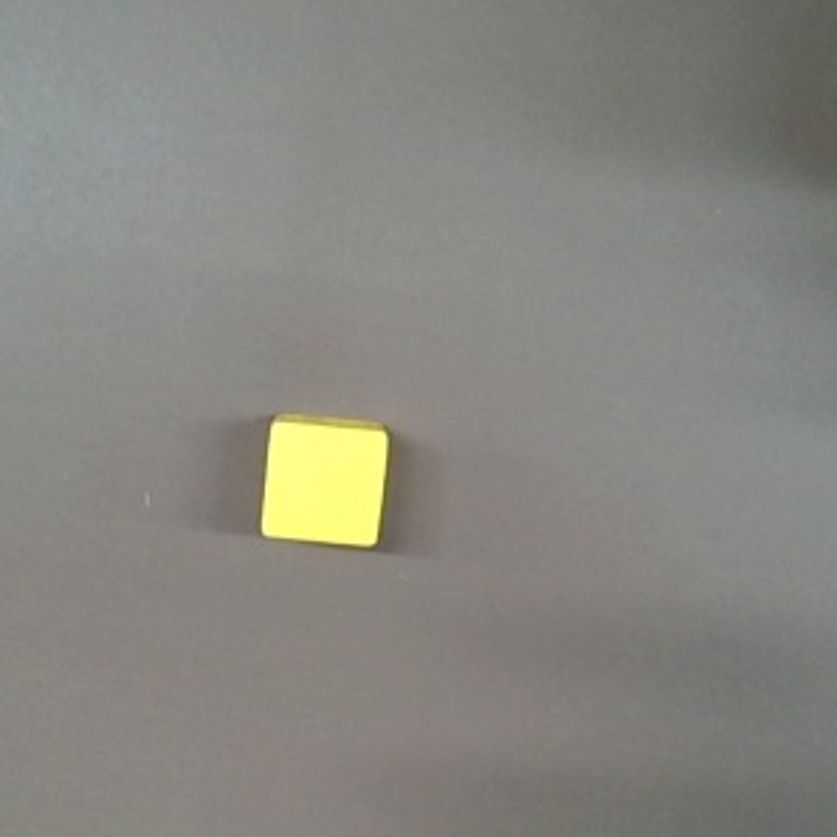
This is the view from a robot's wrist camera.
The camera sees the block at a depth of 0.460m.
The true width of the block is 0.053m.
